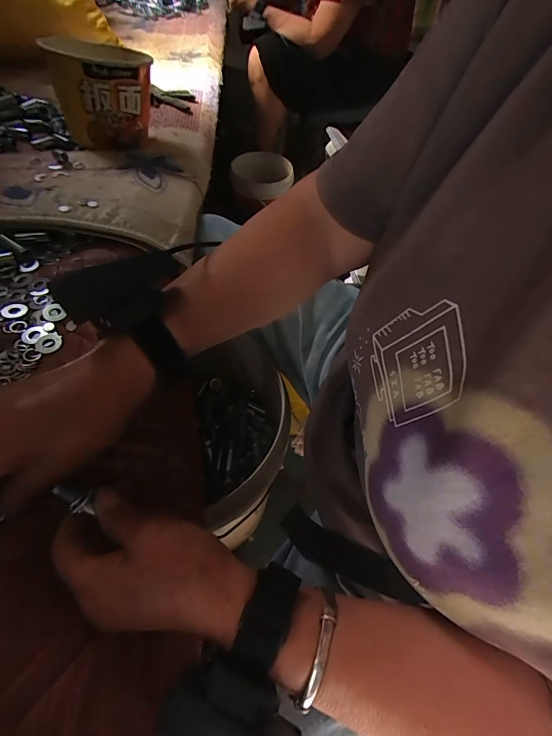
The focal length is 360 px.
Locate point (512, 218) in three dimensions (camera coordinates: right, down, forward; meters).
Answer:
(0.110, -0.070, 0.168)

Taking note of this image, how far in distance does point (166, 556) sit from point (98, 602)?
1.63 inches

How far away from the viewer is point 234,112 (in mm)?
1051

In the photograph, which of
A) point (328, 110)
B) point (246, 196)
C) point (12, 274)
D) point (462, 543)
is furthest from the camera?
point (328, 110)

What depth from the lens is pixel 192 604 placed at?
202 millimetres

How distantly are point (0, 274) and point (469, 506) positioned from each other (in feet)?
1.52

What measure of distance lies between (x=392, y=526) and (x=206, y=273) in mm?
204

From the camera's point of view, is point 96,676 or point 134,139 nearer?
point 96,676

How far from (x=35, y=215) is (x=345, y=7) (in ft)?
3.46

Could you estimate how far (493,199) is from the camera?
0.575 ft

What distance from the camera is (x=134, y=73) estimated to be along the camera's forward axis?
1.575ft

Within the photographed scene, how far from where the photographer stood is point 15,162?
489mm

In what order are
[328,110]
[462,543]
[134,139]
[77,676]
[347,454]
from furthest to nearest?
[328,110] > [134,139] > [347,454] > [77,676] > [462,543]

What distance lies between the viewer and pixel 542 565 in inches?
5.76

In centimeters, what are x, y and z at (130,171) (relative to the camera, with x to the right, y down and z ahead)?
(-19.1, -25.8, 47.6)

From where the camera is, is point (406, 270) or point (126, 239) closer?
point (406, 270)

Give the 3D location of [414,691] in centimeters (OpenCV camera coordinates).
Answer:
(7.0, 16.4, 18.5)

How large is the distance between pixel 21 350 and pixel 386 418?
0.31 metres

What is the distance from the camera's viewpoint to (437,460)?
0.18 meters

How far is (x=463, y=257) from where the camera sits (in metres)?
0.19

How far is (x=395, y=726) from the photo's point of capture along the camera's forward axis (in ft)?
0.59

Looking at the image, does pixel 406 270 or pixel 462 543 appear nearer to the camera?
pixel 462 543

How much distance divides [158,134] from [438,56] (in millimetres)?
545
